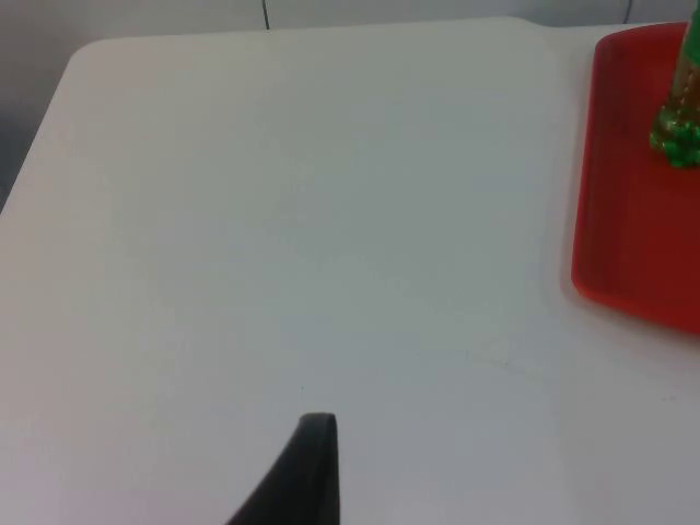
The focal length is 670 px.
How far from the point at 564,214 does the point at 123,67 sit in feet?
1.564

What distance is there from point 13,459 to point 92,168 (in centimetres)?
27.8

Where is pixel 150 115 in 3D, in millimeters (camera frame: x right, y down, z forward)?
(-198, -154, 654)

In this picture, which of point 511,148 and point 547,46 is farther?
point 547,46

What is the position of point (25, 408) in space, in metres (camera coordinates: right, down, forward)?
(-0.219, 0.089, 0.452)

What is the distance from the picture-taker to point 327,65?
0.694 m

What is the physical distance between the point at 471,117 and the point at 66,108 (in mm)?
396

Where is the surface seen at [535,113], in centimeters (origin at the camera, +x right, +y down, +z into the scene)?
(16.8, -15.0, 62.7)

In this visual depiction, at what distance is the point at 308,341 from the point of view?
1.559 ft

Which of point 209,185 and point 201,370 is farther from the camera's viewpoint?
point 209,185

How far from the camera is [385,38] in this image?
72.0cm

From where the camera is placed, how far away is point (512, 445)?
41.8cm

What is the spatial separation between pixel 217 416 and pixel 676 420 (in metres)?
0.292

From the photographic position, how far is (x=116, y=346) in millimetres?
481

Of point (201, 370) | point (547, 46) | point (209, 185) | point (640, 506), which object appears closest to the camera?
point (640, 506)

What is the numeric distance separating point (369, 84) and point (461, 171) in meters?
0.154

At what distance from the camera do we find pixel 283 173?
1.937 feet

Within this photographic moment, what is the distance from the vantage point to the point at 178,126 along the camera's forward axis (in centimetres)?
64.1

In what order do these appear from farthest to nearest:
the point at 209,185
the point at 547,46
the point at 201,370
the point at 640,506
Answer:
1. the point at 547,46
2. the point at 209,185
3. the point at 201,370
4. the point at 640,506

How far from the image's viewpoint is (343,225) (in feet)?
1.793

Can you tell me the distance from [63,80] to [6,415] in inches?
15.44

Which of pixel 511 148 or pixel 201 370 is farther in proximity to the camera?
pixel 511 148

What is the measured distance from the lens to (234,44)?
2.387 feet
